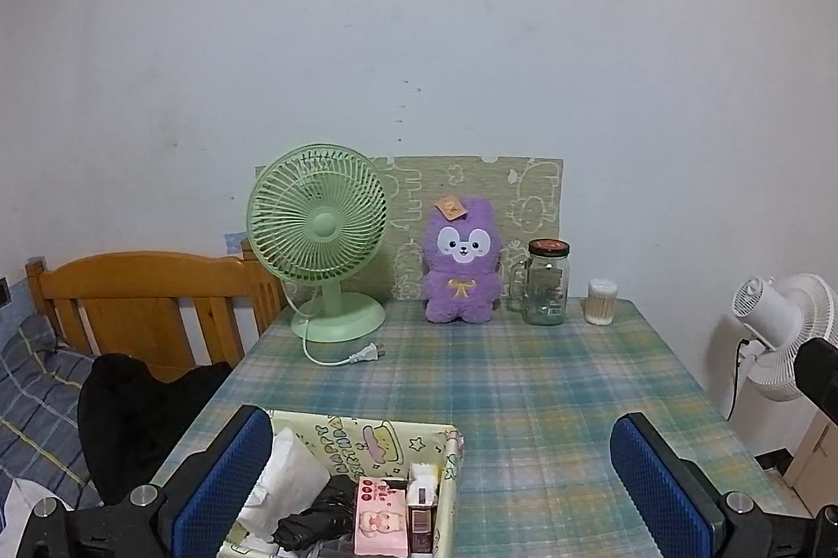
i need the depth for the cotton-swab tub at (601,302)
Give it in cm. 68.3 cm
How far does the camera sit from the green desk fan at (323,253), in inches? 22.5 in
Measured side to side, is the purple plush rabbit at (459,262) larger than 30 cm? No
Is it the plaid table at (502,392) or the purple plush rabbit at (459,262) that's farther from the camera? The purple plush rabbit
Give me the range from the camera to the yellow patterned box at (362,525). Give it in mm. 274 mm
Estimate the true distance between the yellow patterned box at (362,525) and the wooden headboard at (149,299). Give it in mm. 856 mm
